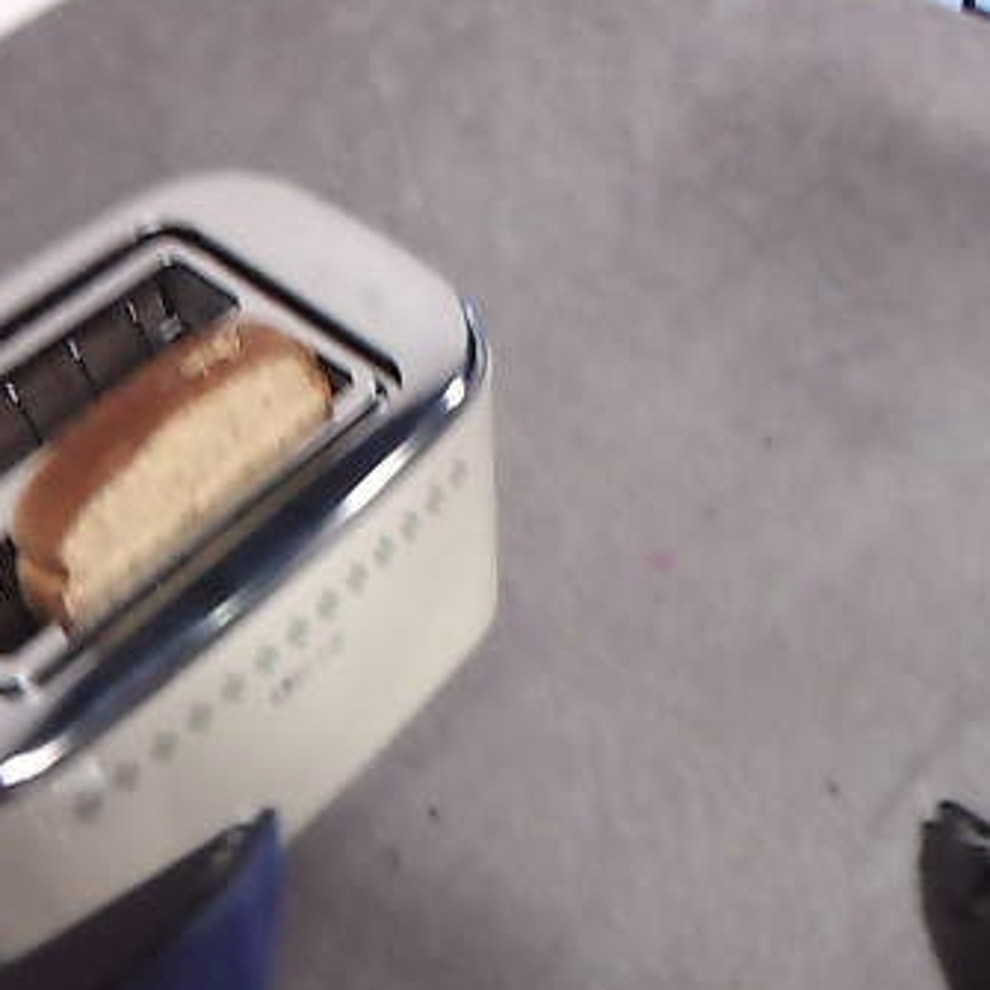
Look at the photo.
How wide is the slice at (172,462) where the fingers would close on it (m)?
0.048
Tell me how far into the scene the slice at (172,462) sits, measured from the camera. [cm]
39.8
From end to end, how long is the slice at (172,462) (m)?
0.115
